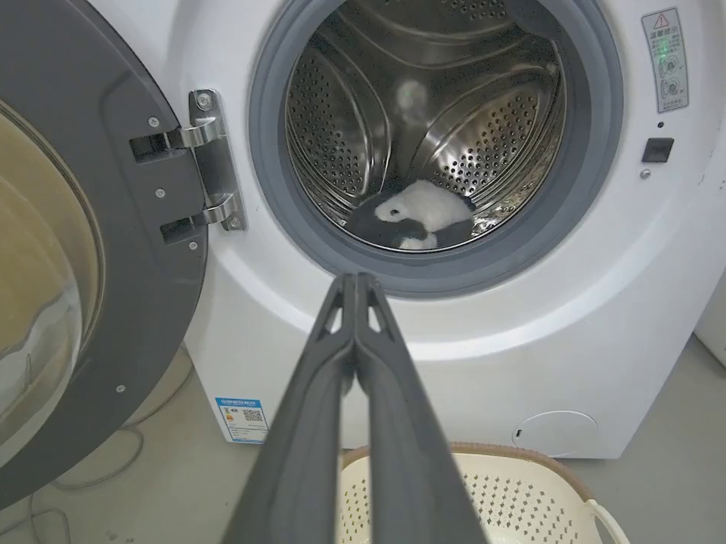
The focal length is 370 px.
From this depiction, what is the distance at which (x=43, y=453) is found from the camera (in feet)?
1.055

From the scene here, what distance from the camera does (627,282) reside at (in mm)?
378

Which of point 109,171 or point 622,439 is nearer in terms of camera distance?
point 109,171

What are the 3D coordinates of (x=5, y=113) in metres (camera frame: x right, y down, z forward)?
(-0.232, -0.103, 0.225)

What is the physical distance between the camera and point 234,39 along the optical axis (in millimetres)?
309

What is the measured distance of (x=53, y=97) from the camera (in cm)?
24.0

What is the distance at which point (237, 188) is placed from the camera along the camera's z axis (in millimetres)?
377

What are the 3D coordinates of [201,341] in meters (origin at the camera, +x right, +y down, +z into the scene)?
(-0.212, 0.092, 0.481)

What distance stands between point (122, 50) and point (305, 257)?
0.247m

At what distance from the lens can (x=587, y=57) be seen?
0.947 feet

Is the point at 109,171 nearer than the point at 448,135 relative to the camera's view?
Yes

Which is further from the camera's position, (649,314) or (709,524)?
(709,524)

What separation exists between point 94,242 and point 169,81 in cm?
15.3

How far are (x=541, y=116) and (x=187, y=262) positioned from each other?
628mm

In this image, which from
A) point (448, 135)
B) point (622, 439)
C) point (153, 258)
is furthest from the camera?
point (448, 135)

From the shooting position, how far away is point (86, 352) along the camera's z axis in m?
0.313

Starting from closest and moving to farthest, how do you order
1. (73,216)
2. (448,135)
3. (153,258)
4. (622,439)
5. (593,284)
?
1. (73,216)
2. (153,258)
3. (593,284)
4. (622,439)
5. (448,135)

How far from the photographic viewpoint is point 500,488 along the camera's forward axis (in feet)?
1.534

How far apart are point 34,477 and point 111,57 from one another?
1.210ft

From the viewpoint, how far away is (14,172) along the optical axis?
21.6 centimetres

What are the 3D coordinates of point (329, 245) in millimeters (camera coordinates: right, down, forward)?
(-40, -30, 417)

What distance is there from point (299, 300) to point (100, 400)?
0.218 metres

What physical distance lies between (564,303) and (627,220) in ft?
0.361
